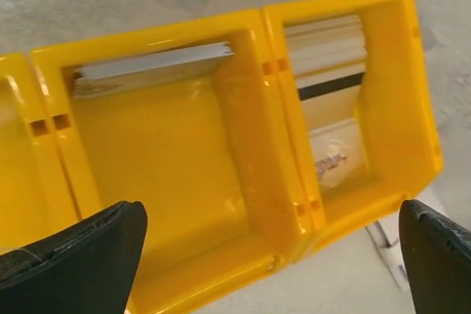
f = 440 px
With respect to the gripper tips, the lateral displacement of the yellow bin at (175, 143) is 7.4 cm left.
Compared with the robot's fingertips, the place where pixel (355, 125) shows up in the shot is higher.
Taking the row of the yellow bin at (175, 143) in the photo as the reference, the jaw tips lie below it.
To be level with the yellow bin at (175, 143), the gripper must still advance 12.3 cm.
